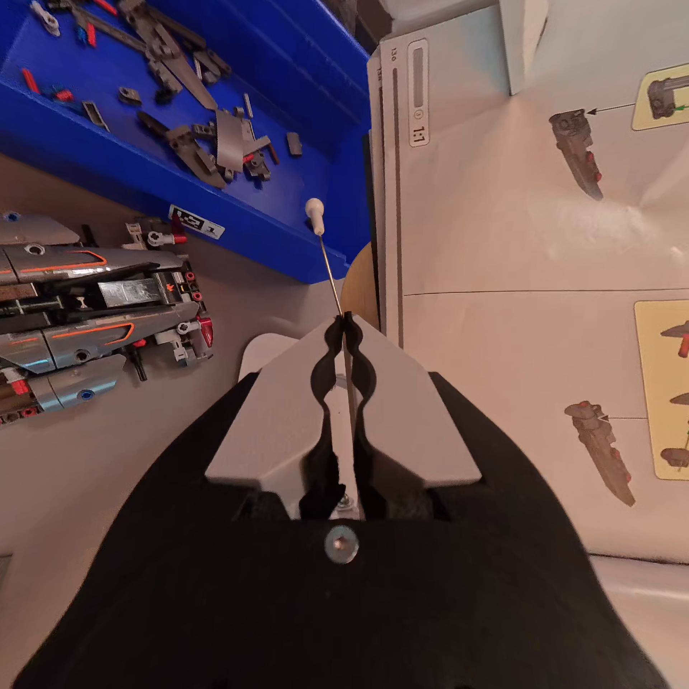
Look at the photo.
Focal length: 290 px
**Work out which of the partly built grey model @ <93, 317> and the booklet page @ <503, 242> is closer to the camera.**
booklet page

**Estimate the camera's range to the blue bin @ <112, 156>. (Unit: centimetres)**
16.8

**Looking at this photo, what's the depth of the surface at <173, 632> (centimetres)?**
4.0

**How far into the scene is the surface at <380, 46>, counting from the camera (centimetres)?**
14.4

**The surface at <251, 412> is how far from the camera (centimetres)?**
7.9

